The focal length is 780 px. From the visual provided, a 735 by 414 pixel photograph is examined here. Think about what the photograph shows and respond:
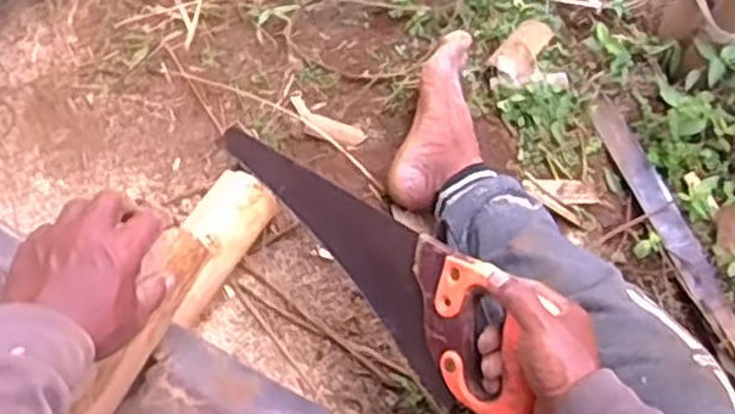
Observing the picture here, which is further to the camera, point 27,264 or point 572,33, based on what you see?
point 572,33

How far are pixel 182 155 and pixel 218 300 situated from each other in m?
0.20

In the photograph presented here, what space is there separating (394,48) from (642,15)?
0.36 metres

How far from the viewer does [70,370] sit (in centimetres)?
47.0

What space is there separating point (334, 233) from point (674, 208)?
42.8cm

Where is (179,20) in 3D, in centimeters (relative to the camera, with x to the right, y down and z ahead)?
(-25.8, -25.7, 106.0)

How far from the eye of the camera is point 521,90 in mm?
994

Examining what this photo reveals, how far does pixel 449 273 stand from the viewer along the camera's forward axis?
2.173 ft

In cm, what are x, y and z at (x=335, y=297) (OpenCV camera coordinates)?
(-3.5, 10.1, 86.7)

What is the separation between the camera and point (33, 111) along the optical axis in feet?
3.23

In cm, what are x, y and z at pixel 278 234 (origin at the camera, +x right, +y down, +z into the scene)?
(-10.3, 3.2, 90.7)

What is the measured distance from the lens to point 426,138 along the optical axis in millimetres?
896

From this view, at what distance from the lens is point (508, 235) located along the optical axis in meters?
0.78

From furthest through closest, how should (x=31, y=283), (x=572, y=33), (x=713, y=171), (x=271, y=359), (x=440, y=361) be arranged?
1. (x=572, y=33)
2. (x=713, y=171)
3. (x=271, y=359)
4. (x=440, y=361)
5. (x=31, y=283)

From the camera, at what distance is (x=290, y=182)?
2.618ft

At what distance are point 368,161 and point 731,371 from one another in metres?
0.47

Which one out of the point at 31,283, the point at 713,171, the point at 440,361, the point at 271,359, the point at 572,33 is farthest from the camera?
the point at 572,33

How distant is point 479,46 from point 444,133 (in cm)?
21.6

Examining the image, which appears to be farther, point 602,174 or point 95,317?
point 602,174

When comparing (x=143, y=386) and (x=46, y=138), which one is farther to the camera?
(x=46, y=138)

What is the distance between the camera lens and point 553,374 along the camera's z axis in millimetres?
564

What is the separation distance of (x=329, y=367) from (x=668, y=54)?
0.61m

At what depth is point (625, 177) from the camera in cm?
95.2
